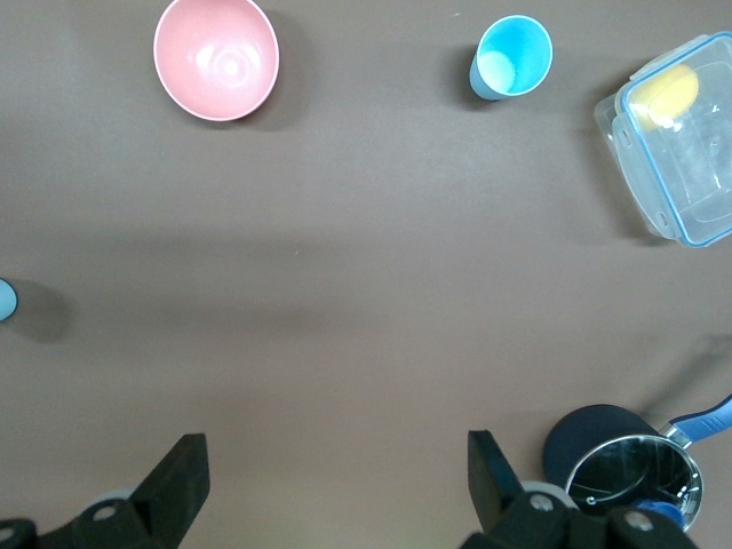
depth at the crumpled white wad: No crumpled white wad visible
dark pot (x, y): column 618, row 467
